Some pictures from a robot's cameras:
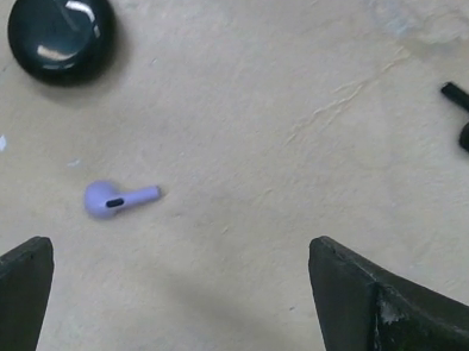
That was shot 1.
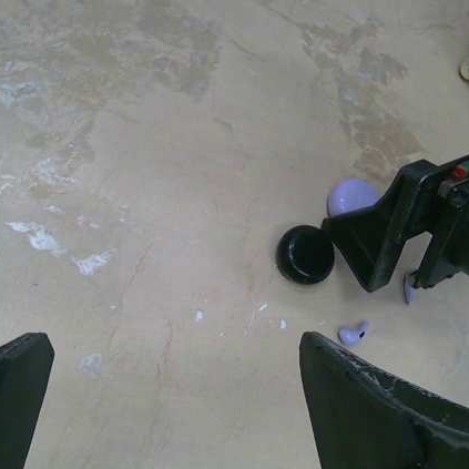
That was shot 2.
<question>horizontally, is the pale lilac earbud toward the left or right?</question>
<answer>right</answer>
